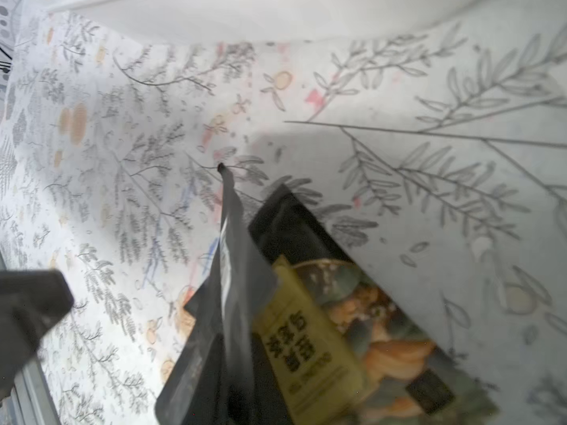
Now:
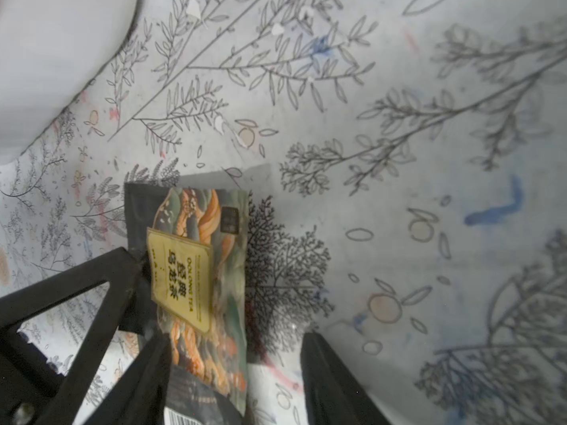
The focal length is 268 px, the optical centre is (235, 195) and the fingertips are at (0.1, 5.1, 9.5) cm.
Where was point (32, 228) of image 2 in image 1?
[130, 122]
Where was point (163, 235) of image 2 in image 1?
[302, 291]
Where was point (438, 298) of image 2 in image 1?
out of view
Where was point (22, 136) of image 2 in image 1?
[185, 39]
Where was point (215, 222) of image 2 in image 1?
[404, 371]
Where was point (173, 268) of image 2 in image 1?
[292, 330]
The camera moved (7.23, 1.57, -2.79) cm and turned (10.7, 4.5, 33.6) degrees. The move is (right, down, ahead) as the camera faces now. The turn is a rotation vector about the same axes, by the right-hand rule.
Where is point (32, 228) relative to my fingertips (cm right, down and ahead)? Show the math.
In image 1: (130, 122)
Lens distortion: small
With the camera's turn undone = (130, 122) rotated by (-10.7, -4.5, -33.6) degrees = (98, 247)
Parallax in x = 98 - 32 = 66 px
Pixels from centre = 98 - 235 = -137 px
Depth = (focal length * move right - pixels from centre * move ahead) / parallax = (268 * 7.23 - (-137) * (-2.79)) / 66 = (1937.64 - 382.23) / 66 = 1555.41 / 66 = 23.6 cm
Right of the camera ≈ -18.0 cm
Down from the camera ≈ 2.7 cm
From the fingertips = (right, down, depth) - fingertips = (-18.0, 2.7, 23.6) - (0.1, 5.1, 9.5) = (-18.1, -2.4, 14.1) cm
Between the fingers? no
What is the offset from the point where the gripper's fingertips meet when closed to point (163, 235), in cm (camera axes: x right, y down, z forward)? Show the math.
In image 1: (302, 291)
Lens distortion: small
With the camera's turn undone = (302, 291) rotated by (-10.7, -4.5, -33.6) degrees = (343, 294)
Parallax in x = 343 - 163 = 180 px
Pixels from centre = 343 - 235 = 108 px
Depth = (focal length * move right - pixels from centre * move ahead) / parallax = (268 * 7.23 - 108 * (-2.79)) / 180 = (1937.64 - (-301.32)) / 180 = 2238.96 / 180 = 12.4 cm
Right of the camera ≈ -3.3 cm
Down from the camera ≈ 1.7 cm
From the fingertips = (right, down, depth) - fingertips = (-3.3, 1.7, 12.4) - (0.1, 5.1, 9.5) = (-3.4, -3.4, 2.9) cm
Between the fingers? no
